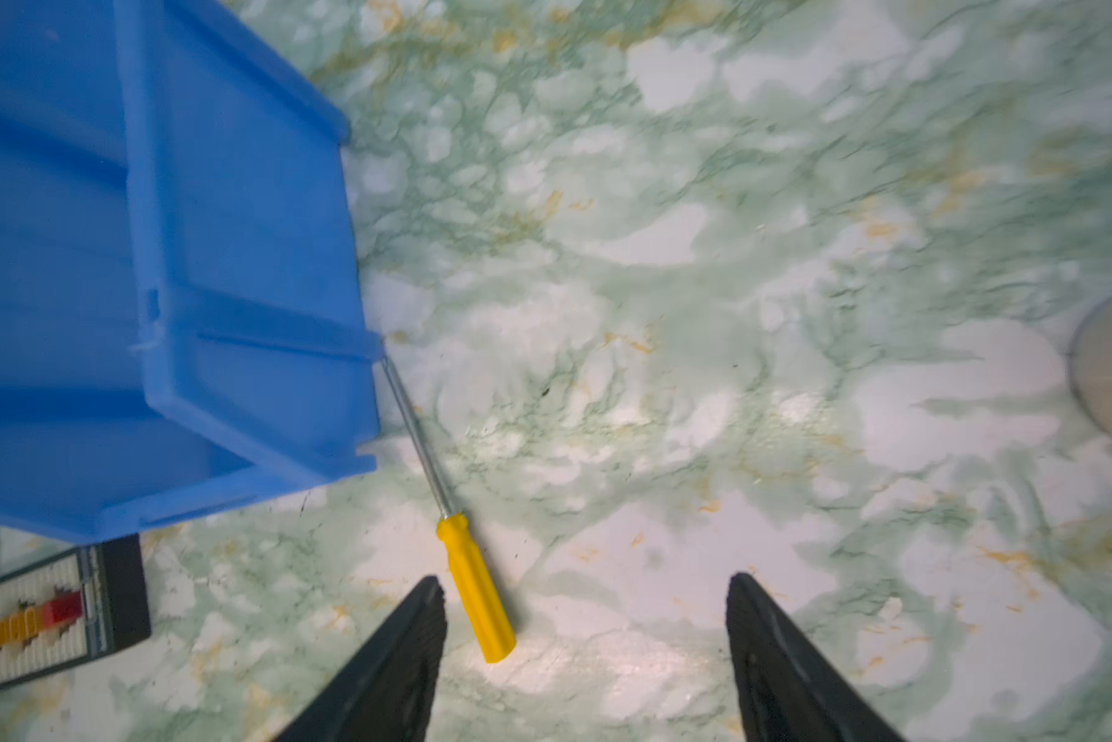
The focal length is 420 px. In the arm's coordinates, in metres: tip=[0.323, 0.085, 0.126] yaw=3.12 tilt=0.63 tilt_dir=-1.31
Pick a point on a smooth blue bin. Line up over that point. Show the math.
Smooth blue bin: pixel (246, 211)
Where the gripper would land: (603, 508)
Gap right in the image ≈ -0.153 m
Gap up in the image ≈ 0.126 m
Image right, in the arm's axes = (cos(yaw), sin(yaw)) = (cos(3.12), sin(3.12)) = (-1.000, 0.022)
Image up, in the arm's axes = (-sin(yaw), cos(yaw)) = (-0.022, -1.000)
Move = gap right × image right + gap up × image up = -0.153 × (-1.000, 0.022) + 0.126 × (-0.022, -1.000) = (0.150, -0.129) m
Goal = tip + move = (0.323, 0.085) + (0.150, -0.129) = (0.473, -0.044) m
Distance to move = √(0.150² + (-0.129)²) = 0.198 m
Lined up to begin with (within 0.02 m)? 0.198 ≥ 0.02, so no
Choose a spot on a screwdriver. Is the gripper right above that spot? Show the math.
Screwdriver: pixel (471, 579)
Where the gripper would land: (603, 508)
Gap right in the image ≈ -0.065 m
Gap up in the image ≈ -0.033 m
Image right, in the arm's axes = (cos(yaw), sin(yaw)) = (cos(3.12), sin(3.12)) = (-1.000, 0.022)
Image up, in the arm's axes = (-sin(yaw), cos(yaw)) = (-0.022, -1.000)
Move = gap right × image right + gap up × image up = -0.065 × (-1.000, 0.022) + (-0.033) × (-0.022, -1.000) = (0.066, 0.032) m
Goal = tip + move = (0.323, 0.085) + (0.066, 0.032) = (0.389, 0.117) m
Distance to move = √(0.066² + 0.032²) = 0.073 m
Lined up (within 0.02 m)? 0.073 ≥ 0.02, so no
